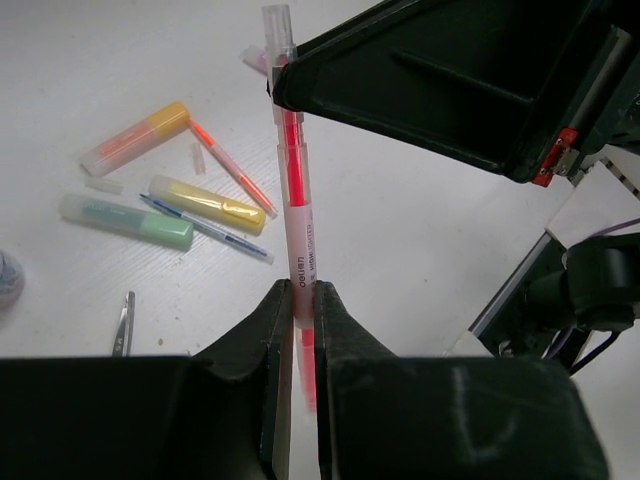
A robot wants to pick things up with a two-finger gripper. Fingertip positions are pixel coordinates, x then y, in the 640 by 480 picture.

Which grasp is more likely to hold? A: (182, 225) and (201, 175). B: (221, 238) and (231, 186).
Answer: B

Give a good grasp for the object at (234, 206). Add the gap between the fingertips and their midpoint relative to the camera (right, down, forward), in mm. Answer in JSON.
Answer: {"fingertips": [[207, 226], [224, 191]], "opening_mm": 43, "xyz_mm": [-109, -38, 402]}

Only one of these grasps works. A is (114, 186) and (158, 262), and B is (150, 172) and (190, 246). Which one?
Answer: A

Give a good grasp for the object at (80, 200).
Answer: [[120, 241], [136, 200]]

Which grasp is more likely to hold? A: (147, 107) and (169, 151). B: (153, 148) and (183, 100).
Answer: A

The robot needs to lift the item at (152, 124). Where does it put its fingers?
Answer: [[125, 124], [153, 156]]

